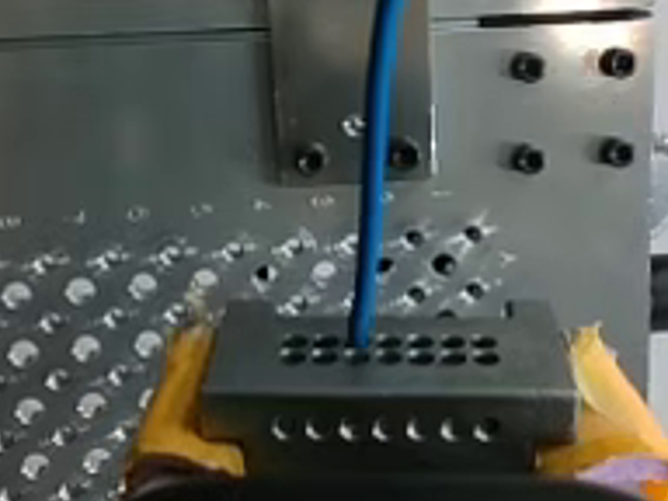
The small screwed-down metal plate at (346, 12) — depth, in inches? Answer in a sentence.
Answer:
The small screwed-down metal plate at (346, 12) sits about 12.8 inches away.
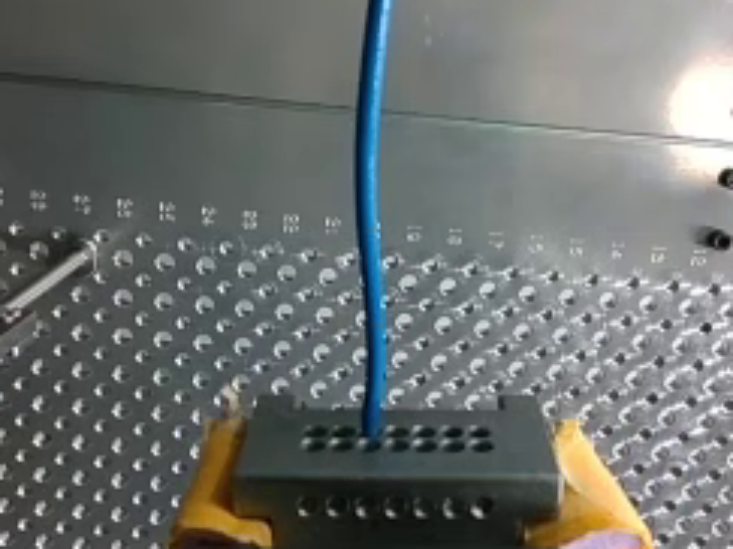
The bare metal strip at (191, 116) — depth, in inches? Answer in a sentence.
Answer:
The bare metal strip at (191, 116) sits about 16.9 inches away.
